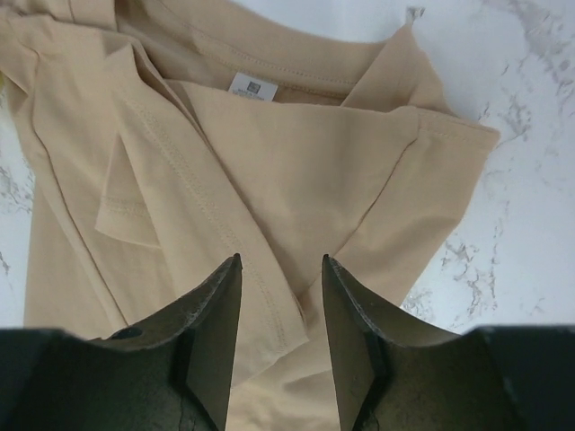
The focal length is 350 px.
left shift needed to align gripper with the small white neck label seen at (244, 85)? yes
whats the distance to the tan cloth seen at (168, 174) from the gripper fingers 9.0cm
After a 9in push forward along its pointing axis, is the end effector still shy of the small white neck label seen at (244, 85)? no
